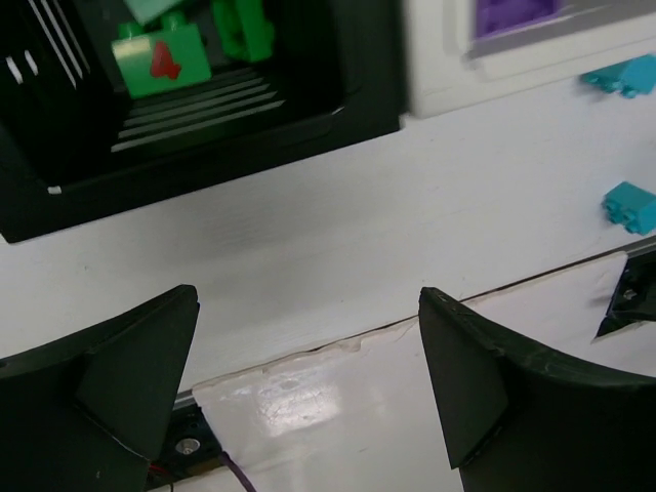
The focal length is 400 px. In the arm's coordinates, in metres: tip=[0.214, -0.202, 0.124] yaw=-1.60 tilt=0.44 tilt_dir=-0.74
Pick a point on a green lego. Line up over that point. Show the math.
Green lego: pixel (162, 60)
Spot straight below the gripper: (255, 179)
Error right in the picture ≈ -0.038 m
Error up in the picture ≈ 0.074 m
Picture right, in the arm's axes = (cos(yaw), sin(yaw)) = (cos(-1.60), sin(-1.60)) = (-0.029, -1.000)
Picture up, in the arm's axes = (-sin(yaw), cos(yaw)) = (1.000, -0.029)
Move = error right * picture right + error up * picture up = -0.038 * (-0.029, -1.000) + 0.074 * (1.000, -0.029) = (0.075, 0.036) m
Target = tip + move = (0.214, -0.202) + (0.075, 0.036) = (0.289, -0.166) m
Distance to move = sqrt(0.075^2 + 0.036^2) = 0.083 m
Lined up already (within 0.02 m)? 0.083 >= 0.02, so no
